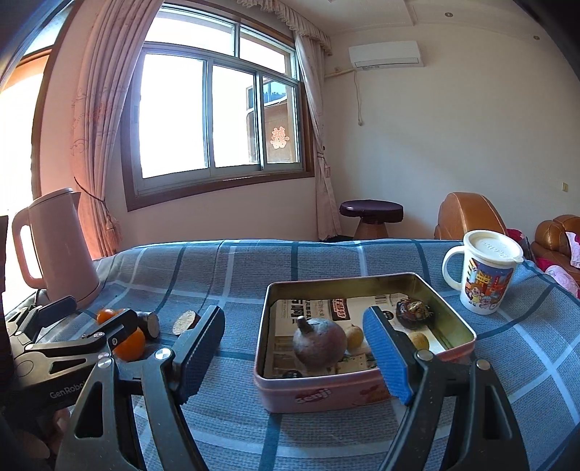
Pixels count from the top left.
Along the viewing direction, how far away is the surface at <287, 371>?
0.19 m
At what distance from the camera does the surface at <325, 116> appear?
2.26 m
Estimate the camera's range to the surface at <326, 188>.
2.30 m
